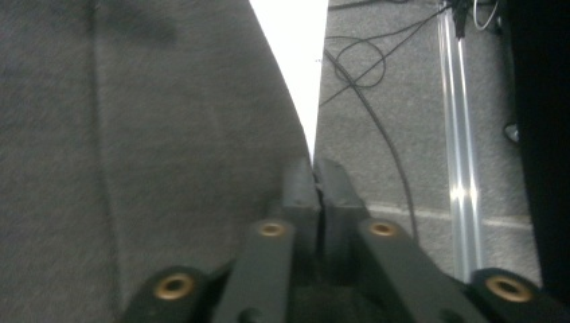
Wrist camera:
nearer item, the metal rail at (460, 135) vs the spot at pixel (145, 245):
the spot at pixel (145, 245)
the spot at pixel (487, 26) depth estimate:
103.3 centimeters
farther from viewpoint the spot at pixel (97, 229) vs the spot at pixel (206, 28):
the spot at pixel (206, 28)
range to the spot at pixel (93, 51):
12.3 centimeters
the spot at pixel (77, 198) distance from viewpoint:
10.6 centimeters
